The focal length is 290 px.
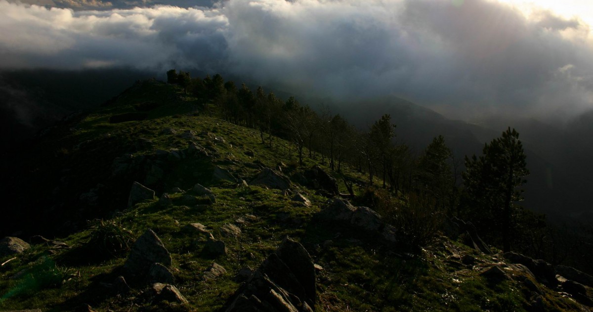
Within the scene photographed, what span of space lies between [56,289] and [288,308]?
7.89 meters

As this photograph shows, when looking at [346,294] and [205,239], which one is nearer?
[346,294]

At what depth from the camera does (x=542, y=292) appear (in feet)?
45.7

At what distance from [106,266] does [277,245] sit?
732cm

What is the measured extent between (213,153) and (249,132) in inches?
1230

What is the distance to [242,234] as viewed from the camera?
615 inches

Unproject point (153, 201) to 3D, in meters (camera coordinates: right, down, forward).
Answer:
(-9.99, 3.19, 20.00)

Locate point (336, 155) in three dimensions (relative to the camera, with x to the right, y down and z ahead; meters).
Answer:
(10.19, -0.25, 73.06)

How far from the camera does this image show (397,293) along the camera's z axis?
1183 centimetres

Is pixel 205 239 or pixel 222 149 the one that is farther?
pixel 222 149

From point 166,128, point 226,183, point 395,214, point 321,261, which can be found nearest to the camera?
point 321,261

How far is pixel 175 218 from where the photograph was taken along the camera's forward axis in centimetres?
1641

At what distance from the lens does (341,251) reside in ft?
48.4

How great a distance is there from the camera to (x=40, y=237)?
14.4 metres

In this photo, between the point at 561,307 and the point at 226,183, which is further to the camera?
the point at 226,183

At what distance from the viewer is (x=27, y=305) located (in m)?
8.38

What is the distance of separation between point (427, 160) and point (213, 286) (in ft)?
178

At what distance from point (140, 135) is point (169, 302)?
3992 centimetres

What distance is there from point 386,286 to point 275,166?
28.3 m

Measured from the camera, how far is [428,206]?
16.1 m

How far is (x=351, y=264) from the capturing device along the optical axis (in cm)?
1356

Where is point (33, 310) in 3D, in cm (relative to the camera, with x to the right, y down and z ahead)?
(-680, 399, 739)

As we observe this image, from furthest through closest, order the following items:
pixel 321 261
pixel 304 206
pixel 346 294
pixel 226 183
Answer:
pixel 226 183 → pixel 304 206 → pixel 321 261 → pixel 346 294
